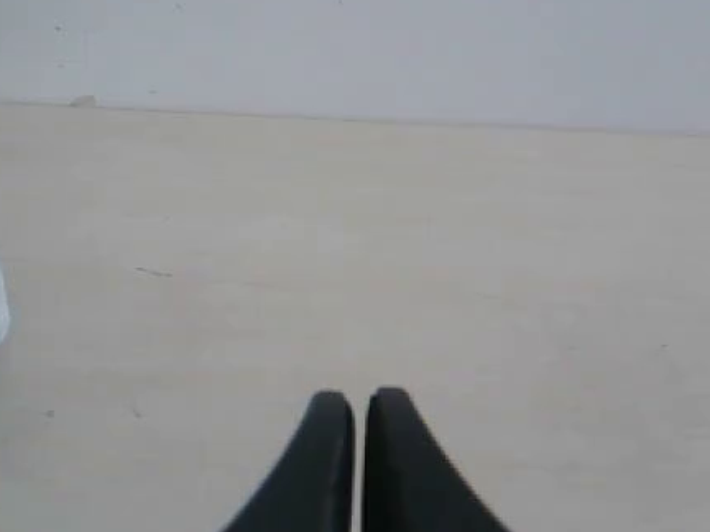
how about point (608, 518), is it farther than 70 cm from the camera no
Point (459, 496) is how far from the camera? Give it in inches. 3.5
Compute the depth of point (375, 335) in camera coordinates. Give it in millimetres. 436
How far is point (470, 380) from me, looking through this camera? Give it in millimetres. 409
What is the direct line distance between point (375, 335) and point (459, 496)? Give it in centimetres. 34.8
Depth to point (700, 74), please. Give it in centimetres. 65.4
